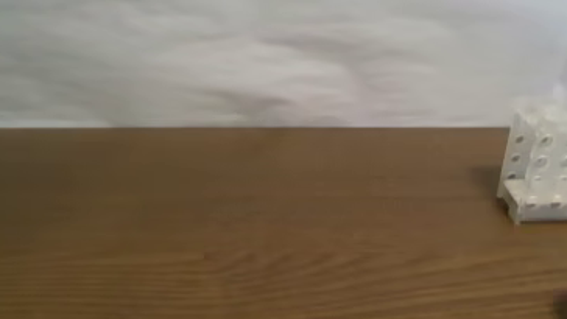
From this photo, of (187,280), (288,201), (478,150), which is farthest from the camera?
(478,150)

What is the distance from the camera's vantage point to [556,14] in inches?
22.54

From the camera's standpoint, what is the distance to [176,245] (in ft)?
1.403

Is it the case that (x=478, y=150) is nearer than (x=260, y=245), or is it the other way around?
(x=260, y=245)

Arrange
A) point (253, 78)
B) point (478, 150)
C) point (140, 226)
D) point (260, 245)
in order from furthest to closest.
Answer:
1. point (253, 78)
2. point (478, 150)
3. point (140, 226)
4. point (260, 245)

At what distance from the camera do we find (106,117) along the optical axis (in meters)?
0.665

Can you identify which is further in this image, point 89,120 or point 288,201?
point 89,120

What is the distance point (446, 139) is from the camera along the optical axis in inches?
23.76

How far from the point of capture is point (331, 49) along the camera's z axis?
23.97 inches

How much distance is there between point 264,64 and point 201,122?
112 millimetres

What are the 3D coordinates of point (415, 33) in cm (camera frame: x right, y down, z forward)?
(15.4, -14.6, 59.3)

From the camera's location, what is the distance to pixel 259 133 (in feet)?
2.079

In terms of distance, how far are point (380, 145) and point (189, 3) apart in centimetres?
27.7

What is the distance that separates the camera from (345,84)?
0.625 meters

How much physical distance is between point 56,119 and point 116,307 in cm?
39.0

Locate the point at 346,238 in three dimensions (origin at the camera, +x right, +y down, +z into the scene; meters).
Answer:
(0.055, 0.069, 0.430)

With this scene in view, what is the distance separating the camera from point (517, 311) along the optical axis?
0.345 metres

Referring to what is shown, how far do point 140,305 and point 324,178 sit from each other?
23.7 cm

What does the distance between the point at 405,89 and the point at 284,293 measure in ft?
1.139

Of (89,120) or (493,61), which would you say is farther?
(89,120)

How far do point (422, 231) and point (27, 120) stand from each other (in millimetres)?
531

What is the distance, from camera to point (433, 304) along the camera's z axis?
13.98 inches

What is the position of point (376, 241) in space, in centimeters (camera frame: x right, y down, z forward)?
(7.9, 7.0, 42.4)
